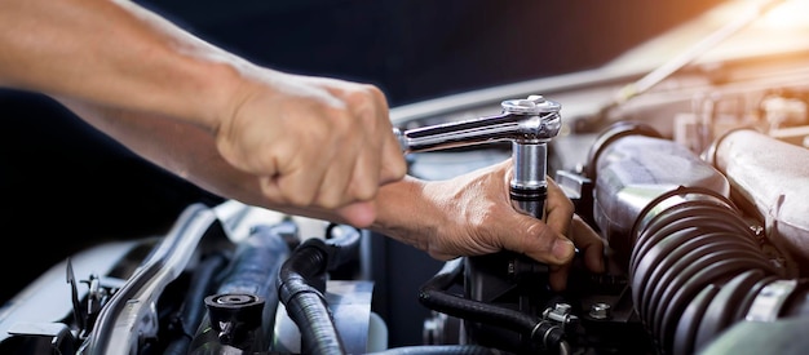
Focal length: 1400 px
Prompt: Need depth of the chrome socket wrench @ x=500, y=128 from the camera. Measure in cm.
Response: I'd say 112.3 cm.

